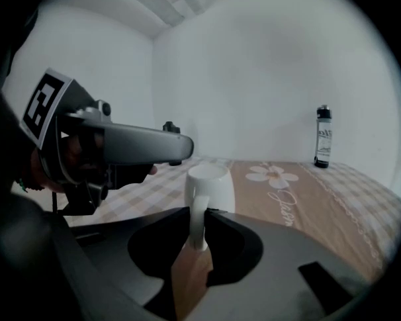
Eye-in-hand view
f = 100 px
Q1. How far is the handle at column 198, row 209 from me, looking through this camera in centimetres?
A1. The camera is 10.1 cm from the handle at column 198, row 209.

Q2. How far is the point at column 252, row 111 from me, looking through this camera in centimetres?
A2. The camera is 42.1 cm from the point at column 252, row 111.

Q3. How far is the point at column 243, row 214 from me, looking through this camera in centimetres?
A3. The camera is 16.6 cm from the point at column 243, row 214.

